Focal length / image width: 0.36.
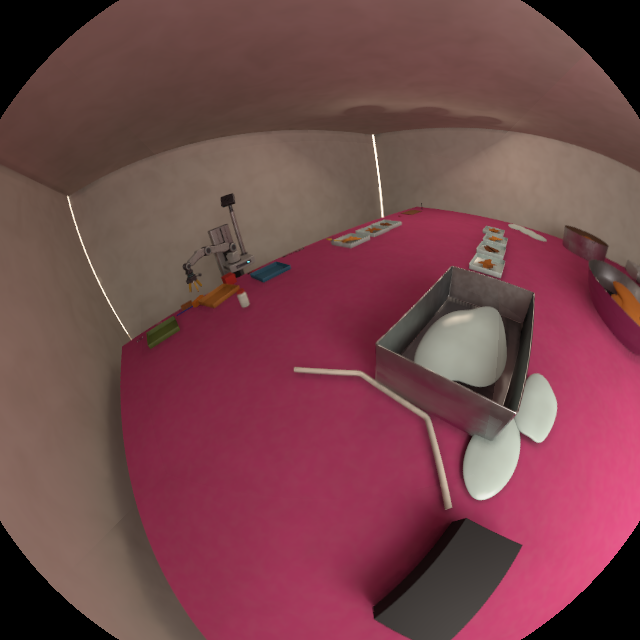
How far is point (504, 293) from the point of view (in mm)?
1002

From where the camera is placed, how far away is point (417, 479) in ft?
1.821

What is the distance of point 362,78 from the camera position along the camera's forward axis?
50.72 inches

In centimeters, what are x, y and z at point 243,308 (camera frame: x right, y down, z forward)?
(-57.2, -8.6, 163.8)

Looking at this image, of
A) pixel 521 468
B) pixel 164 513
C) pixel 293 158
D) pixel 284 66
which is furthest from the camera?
pixel 293 158

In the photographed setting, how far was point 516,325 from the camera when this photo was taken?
3.199ft

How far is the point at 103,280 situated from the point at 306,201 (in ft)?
12.362

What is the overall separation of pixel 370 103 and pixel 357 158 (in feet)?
8.262

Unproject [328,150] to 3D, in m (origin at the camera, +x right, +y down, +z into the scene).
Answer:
(0.177, -3.533, 3.835)

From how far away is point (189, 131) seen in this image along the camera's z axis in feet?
5.769

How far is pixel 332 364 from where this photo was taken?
41.25 inches

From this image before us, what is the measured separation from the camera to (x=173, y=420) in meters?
0.874

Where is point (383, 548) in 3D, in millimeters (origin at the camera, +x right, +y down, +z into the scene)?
(181, 650, 395)

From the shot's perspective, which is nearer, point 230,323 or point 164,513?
point 164,513

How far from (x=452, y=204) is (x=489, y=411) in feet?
17.208

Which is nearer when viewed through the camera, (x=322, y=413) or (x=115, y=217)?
(x=322, y=413)

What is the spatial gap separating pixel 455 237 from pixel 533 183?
3.004 m

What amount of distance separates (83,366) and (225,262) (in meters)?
1.794

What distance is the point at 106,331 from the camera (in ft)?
5.784

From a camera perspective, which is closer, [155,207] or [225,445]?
[225,445]

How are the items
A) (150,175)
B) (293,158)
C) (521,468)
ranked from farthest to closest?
(293,158) > (150,175) > (521,468)

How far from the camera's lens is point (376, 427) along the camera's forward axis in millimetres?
749

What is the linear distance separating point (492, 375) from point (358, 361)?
60.7 cm
